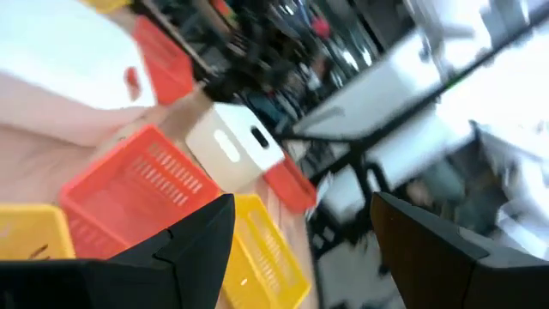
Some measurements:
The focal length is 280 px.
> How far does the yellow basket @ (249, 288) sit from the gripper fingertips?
0.231 m.
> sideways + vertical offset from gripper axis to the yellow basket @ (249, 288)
0.041 m to the left; 0.181 m down.
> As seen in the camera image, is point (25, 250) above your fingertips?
No.
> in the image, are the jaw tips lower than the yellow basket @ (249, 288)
No.
